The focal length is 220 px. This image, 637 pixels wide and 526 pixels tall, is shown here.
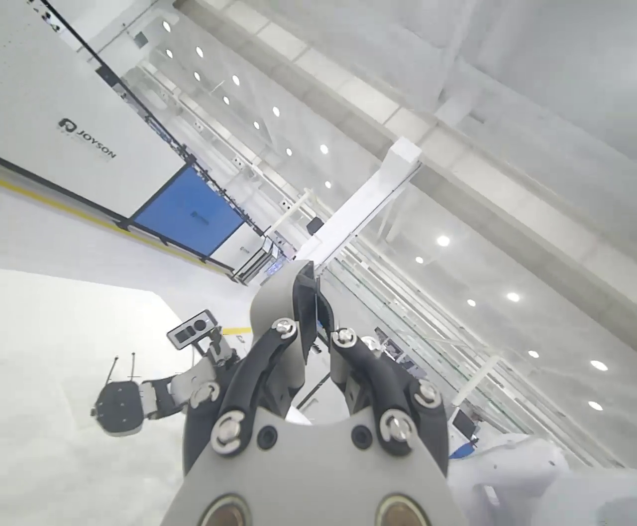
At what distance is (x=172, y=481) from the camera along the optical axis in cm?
35.4

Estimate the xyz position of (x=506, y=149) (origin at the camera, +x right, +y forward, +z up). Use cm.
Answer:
(207.6, 233.5, 123.7)

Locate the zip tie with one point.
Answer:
(317, 306)

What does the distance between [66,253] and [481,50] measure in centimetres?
352.3

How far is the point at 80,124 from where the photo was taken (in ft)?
4.220

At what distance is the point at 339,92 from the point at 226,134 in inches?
102.64

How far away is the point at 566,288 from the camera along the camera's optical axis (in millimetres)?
2834

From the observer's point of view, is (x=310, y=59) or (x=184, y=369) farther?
(x=310, y=59)

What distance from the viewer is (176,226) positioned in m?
2.186

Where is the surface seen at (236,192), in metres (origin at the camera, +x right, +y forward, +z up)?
(-1.536, 4.652, 1.571)

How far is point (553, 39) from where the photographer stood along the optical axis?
1.635 metres

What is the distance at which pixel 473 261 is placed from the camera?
11.301ft

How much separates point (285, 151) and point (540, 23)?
3.573 m

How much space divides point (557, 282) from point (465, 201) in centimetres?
152.3

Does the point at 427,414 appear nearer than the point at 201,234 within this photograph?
Yes

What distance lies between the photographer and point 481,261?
3.354 meters

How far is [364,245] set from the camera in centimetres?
467.4

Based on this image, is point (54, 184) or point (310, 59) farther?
point (310, 59)
